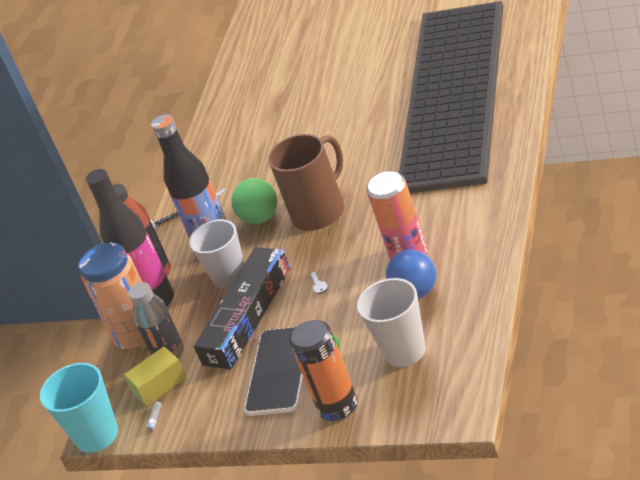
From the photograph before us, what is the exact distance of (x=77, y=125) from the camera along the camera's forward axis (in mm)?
4405

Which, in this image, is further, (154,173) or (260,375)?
(154,173)

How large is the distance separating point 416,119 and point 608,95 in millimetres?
1178

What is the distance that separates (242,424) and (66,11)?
289.4 cm

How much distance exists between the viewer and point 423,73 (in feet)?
8.560

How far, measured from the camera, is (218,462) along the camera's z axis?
7.109ft

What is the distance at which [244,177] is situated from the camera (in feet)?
8.425

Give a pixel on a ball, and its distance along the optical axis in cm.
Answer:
(254, 201), 242.9 cm

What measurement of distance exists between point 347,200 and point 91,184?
0.396m

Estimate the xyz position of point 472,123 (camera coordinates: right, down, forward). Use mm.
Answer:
(223, -170, 2487)

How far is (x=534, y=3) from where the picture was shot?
2696mm

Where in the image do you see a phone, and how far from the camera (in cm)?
[274, 376], 221.5 cm

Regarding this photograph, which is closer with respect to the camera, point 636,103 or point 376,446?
point 376,446

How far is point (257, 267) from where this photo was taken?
2.340 metres

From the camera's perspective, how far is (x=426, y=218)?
93.65 inches

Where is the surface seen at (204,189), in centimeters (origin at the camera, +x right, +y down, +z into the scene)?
(-16.1, -7.0, 237.6)

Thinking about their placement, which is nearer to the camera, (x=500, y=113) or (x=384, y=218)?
(x=384, y=218)

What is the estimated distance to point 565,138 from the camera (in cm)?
370.4

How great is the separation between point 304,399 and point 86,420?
27.9 centimetres
